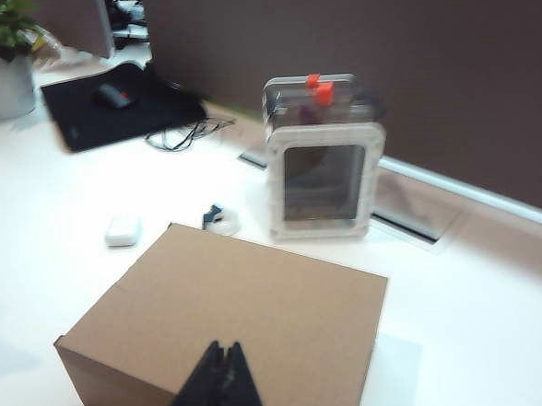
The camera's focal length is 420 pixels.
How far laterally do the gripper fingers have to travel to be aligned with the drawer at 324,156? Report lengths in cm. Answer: right: 7.1
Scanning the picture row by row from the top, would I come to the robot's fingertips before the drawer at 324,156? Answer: no
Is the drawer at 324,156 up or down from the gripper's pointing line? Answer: down
